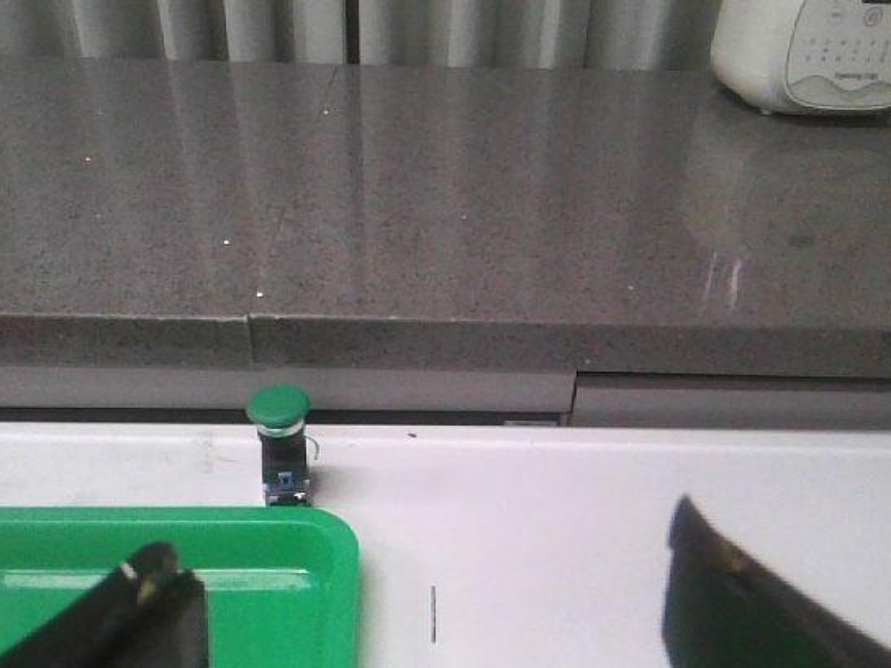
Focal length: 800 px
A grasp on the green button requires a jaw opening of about 1.4in.
